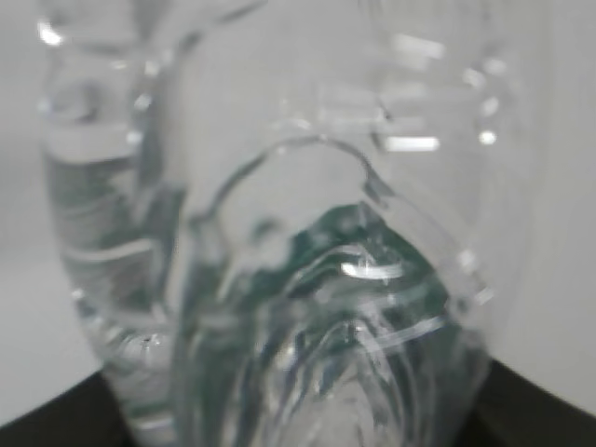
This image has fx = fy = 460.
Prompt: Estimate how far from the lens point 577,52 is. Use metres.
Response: ~0.387 m.

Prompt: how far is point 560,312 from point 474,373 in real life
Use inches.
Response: ~15.8 in.

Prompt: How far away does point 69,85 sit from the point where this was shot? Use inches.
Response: ~11.5 in.

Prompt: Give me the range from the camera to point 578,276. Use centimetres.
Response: ~40.9 cm.

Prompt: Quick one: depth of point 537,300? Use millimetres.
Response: ~420 mm.

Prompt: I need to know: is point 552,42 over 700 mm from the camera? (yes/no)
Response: No.

